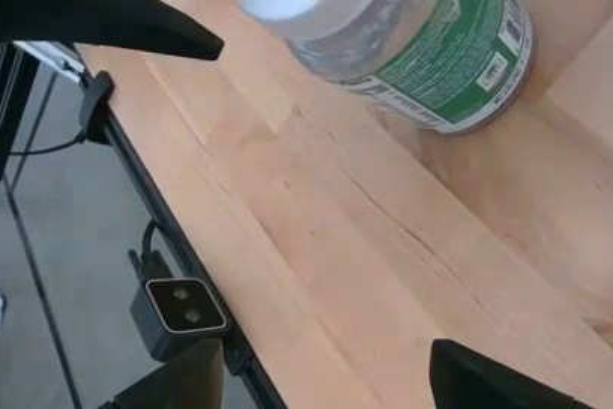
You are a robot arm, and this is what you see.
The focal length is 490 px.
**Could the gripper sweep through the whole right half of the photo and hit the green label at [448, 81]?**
yes

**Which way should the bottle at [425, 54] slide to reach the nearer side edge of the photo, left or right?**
right

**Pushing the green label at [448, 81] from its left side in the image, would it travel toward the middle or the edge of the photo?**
the edge

